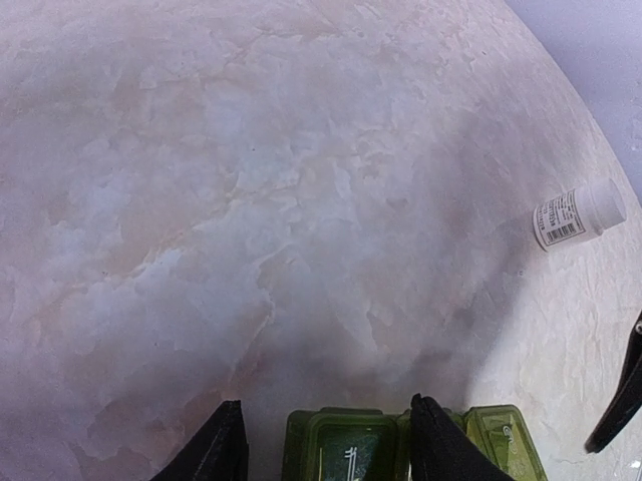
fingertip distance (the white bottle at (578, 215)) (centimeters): 18
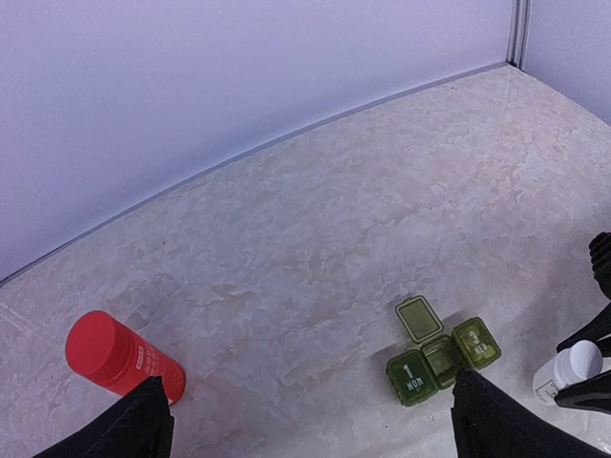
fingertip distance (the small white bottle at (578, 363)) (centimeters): 19
